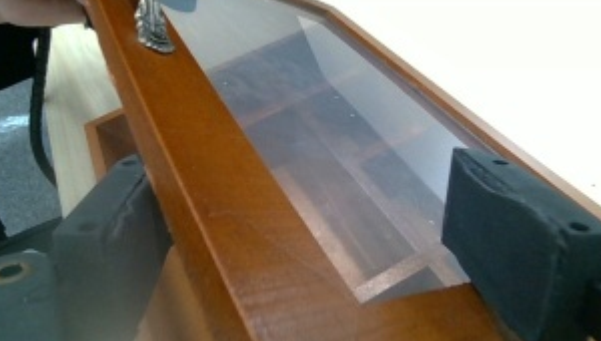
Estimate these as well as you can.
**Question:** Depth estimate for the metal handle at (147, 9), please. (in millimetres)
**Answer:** 131 millimetres

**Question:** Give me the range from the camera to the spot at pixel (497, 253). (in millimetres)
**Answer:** 79 millimetres

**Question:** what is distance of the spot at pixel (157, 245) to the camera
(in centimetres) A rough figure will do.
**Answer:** 9 centimetres

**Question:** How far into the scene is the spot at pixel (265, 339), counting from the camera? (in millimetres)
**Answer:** 57 millimetres

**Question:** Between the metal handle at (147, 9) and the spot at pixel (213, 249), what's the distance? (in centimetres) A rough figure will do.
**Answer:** 10 centimetres

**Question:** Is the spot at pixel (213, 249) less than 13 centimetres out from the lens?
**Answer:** yes

